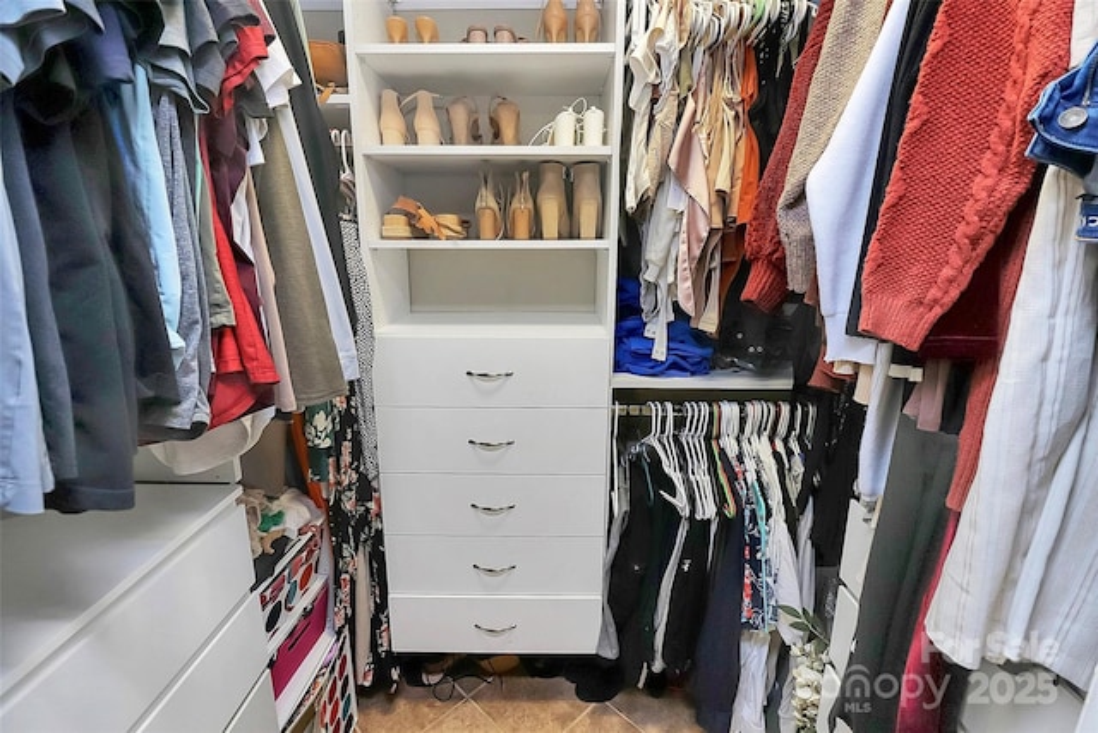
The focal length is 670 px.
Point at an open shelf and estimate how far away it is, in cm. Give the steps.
Location: (489, 67)
Opposite edges: (359, 60), (613, 67)
Size in pixels = √((613 - 359)² + (67 - 60)²) = 254 px
Actual size ≈ 61.3 cm
Distance from the camera = focal length × actual size / size in pixels = 670 × 61.3 / 254 = 161.7 cm
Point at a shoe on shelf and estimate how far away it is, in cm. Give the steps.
Location: (419, 222)
Opposite edges: (381, 218), (467, 227)
Size in pixels = √((467 - 381)² + (227 - 218)²) = 86 px
Actual size ≈ 21.2 cm
Distance from the camera = focal length × actual size / size in pixels = 670 × 21.2 / 86 = 165.2 cm
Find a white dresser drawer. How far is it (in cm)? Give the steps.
Location: (493, 440)
Opposite edges: (378, 440), (608, 440)
Size in pixels = 608 - 378 = 230 px
Actual size ≈ 58.6 cm
Distance from the camera = focal length × actual size / size in pixels = 670 × 58.6 / 230 = 170.7 cm
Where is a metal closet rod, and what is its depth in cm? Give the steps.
Location: (676, 411)
Opposite edges: (613, 409), (793, 402)
Size in pixels = √((793 - 613)² + (409 - 402)²) = 180 px
Actual size ≈ 49.2 cm
Distance from the camera = focal length × actual size / size in pixels = 670 × 49.2 / 180 = 183.1 cm
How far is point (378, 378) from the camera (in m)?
1.67
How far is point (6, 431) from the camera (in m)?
0.77
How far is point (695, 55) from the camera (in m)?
1.53
